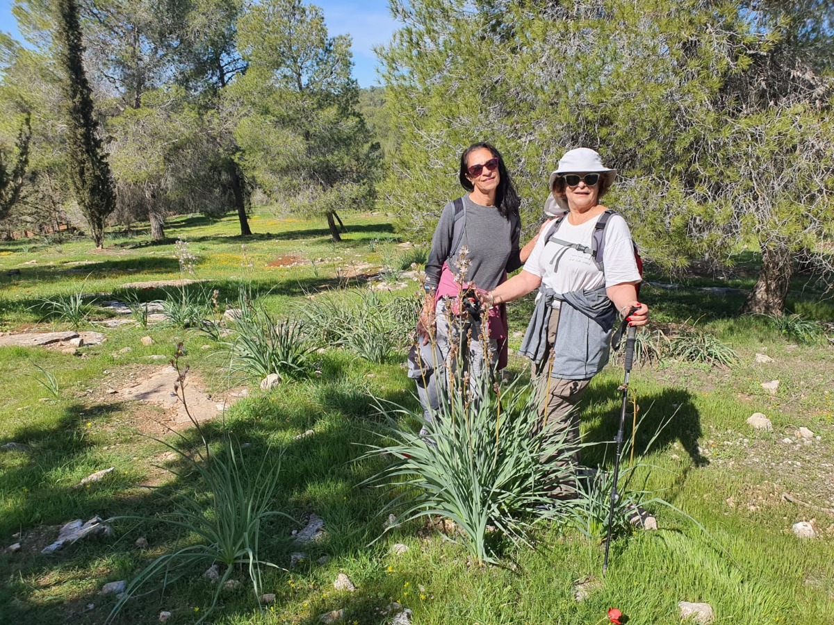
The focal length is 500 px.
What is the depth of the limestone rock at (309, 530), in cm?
290.6
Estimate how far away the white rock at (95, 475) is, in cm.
346.9
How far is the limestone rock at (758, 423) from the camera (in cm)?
429.3
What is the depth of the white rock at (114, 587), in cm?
247.7
